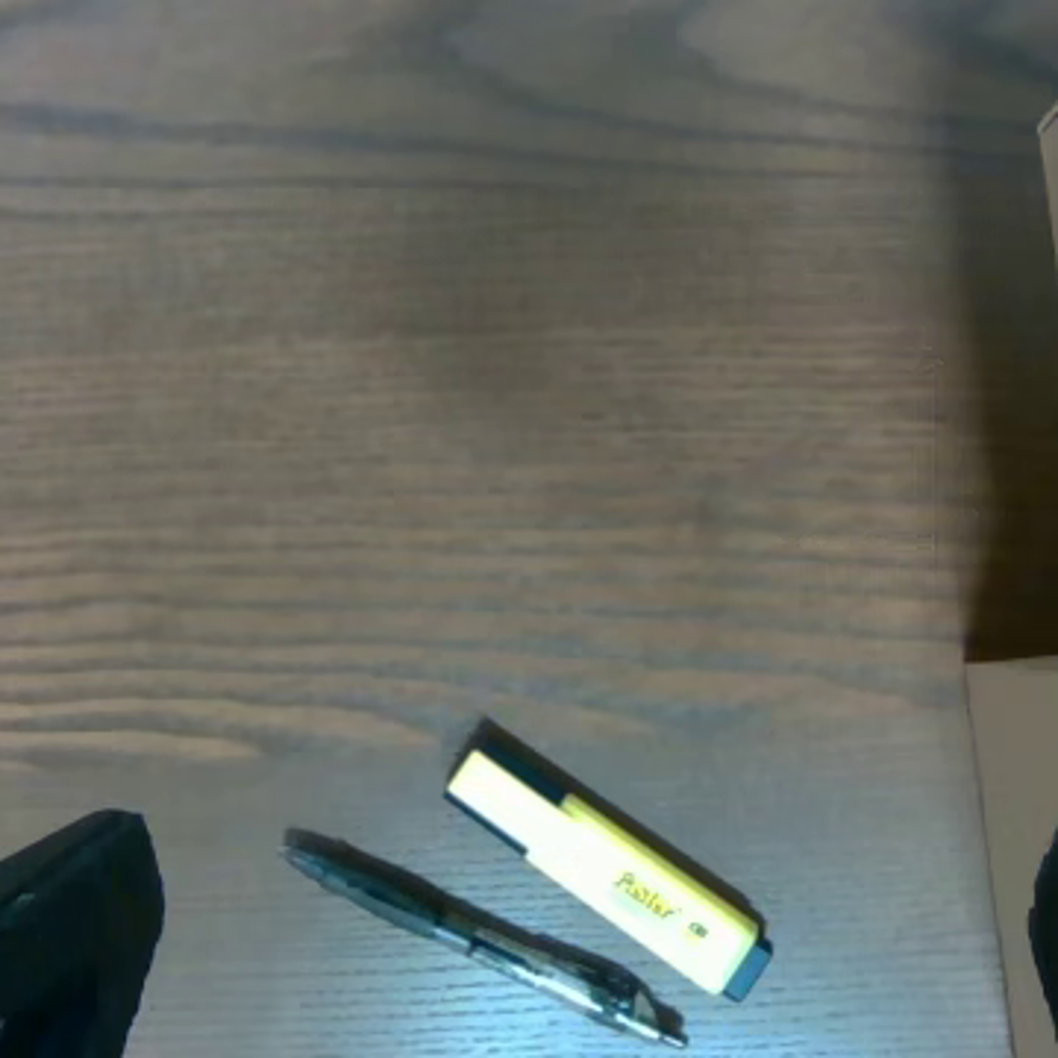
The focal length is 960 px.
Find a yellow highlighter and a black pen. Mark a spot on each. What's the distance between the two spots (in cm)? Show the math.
Yellow highlighter: pixel (671, 912), depth ≈ 30.2 cm
Black pen: pixel (571, 974), depth ≈ 30.8 cm
Gap in the image plane ≈ 3.9 cm
Depth gap = 30.8 - 30.2 = 0.6 cm
Total distance = sqrt(gap in the image plane^2 + depth gap^2) = sqrt(3.9^2 + 0.6^2) = 3.9 cm
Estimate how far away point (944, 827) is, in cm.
31.9
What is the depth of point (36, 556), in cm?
32.6
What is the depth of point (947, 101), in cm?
34.9
